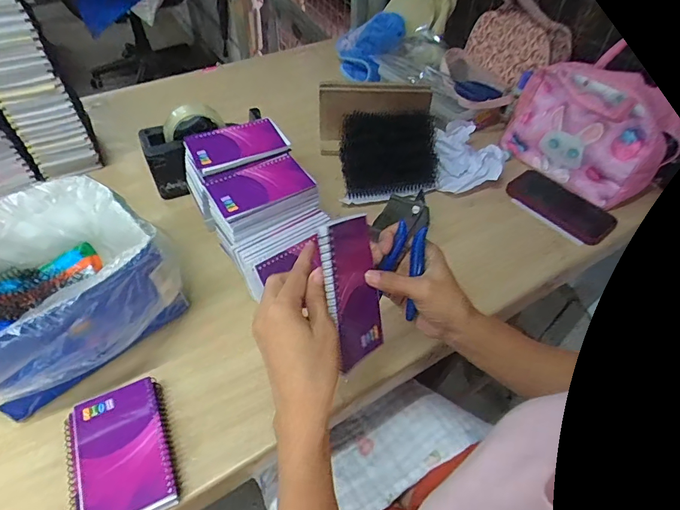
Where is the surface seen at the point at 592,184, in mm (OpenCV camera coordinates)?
(439, -123, 732)

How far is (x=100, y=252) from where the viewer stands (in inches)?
22.30

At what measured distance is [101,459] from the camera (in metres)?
0.424

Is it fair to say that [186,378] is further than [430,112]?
No

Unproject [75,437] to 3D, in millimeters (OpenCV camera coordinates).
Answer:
(-274, 189, 436)

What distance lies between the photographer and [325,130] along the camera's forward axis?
82.4cm

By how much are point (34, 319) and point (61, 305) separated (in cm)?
2.4

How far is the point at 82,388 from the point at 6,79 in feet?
1.461

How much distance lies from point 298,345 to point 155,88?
0.884 metres

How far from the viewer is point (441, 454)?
595 millimetres

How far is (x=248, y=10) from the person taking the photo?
218.9 centimetres

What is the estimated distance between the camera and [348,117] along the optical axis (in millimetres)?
761

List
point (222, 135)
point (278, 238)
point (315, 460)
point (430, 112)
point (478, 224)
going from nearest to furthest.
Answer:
point (315, 460) → point (278, 238) → point (222, 135) → point (478, 224) → point (430, 112)

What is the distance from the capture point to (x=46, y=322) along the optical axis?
1.268 feet

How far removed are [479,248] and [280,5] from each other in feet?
5.868

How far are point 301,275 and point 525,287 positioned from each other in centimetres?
42.0

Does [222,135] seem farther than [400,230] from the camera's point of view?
Yes

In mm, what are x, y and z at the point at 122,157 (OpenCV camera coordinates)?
(-412, -184, 797)

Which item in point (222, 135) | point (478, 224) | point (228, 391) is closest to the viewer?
point (228, 391)

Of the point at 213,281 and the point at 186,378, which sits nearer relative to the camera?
the point at 186,378

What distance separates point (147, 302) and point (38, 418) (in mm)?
176

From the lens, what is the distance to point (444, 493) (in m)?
0.287

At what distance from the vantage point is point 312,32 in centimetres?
193.1
